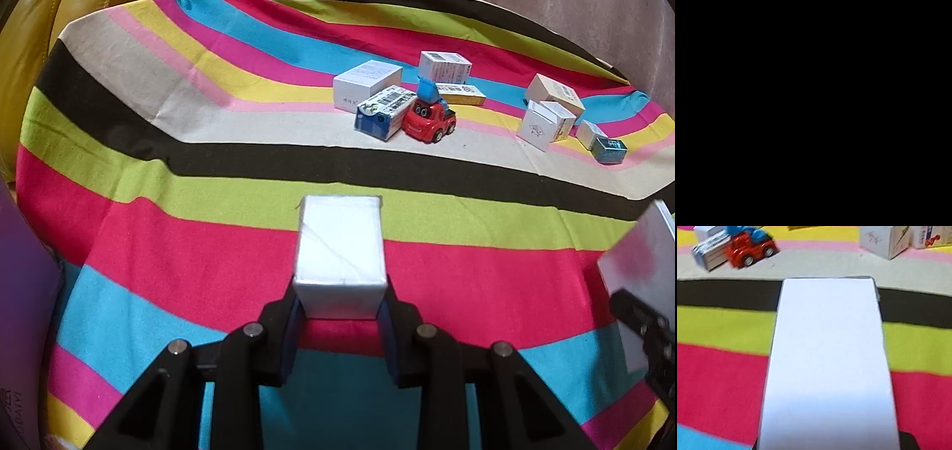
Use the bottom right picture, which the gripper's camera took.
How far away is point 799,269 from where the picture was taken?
25.6cm

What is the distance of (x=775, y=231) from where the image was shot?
0.323 metres

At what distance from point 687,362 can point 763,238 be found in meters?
0.155

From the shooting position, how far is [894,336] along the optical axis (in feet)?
0.612

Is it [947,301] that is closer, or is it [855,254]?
[947,301]

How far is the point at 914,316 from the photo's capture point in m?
0.199

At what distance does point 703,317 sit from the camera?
223 mm

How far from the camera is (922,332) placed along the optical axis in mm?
186

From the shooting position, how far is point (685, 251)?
0.323 meters

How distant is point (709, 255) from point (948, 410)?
10.66 inches

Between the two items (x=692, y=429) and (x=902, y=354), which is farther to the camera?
(x=902, y=354)

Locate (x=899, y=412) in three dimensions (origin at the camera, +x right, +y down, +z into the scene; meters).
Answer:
(0.051, 0.045, 0.147)

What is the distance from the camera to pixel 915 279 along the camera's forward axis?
9.08 inches

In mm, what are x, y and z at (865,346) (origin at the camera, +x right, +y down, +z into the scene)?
(16, 3, 82)

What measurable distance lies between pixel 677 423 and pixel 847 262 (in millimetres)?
212

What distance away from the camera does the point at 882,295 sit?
219 mm

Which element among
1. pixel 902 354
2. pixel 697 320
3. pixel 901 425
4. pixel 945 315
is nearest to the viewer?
pixel 901 425

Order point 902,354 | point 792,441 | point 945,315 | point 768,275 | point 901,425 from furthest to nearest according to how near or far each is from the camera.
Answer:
point 768,275 → point 945,315 → point 902,354 → point 901,425 → point 792,441

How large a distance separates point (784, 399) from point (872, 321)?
0.039m

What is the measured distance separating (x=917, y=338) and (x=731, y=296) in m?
0.170

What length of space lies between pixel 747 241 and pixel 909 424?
23.1cm

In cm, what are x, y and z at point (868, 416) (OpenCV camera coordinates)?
(1.5, 2.3, 7.1)

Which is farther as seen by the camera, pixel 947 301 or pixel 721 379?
pixel 947 301
